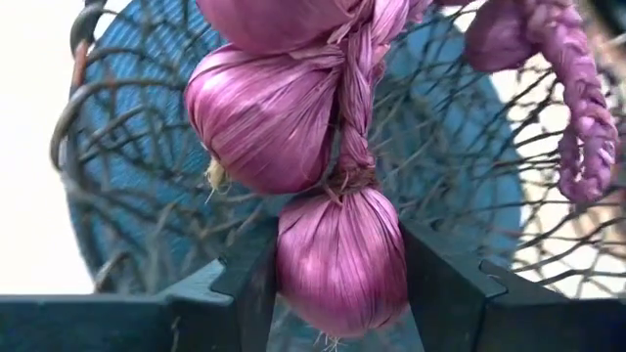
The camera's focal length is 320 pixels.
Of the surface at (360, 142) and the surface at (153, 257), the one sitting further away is the surface at (153, 257).
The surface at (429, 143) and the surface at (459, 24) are 14.3 cm apart.
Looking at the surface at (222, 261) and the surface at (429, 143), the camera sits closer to the surface at (222, 261).
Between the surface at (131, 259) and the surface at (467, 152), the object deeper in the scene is the surface at (467, 152).
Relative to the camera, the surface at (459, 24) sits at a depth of 32.8 cm.
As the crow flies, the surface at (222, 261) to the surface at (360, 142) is 4.9 cm.
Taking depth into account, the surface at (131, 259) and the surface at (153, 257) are 1.3 cm apart.
